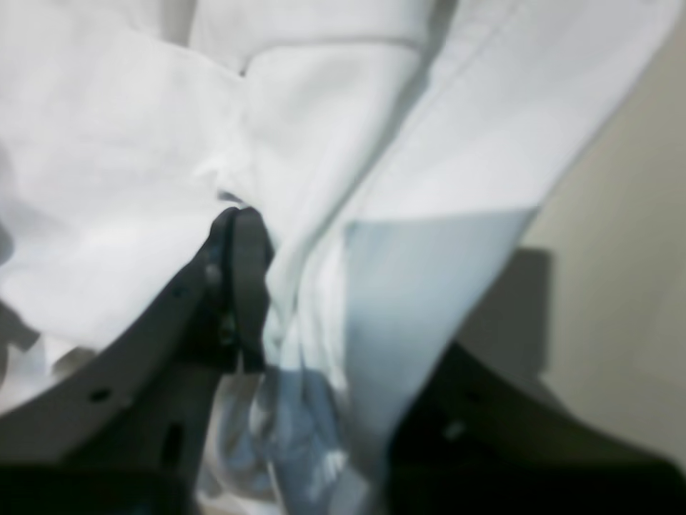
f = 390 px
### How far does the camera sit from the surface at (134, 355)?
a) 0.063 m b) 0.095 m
a

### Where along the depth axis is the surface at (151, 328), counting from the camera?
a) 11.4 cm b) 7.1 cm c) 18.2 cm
b

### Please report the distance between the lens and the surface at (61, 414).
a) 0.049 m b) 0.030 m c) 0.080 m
a

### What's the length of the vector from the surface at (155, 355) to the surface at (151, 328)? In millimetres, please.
9 mm

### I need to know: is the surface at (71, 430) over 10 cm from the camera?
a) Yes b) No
b

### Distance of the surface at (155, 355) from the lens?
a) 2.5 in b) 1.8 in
a

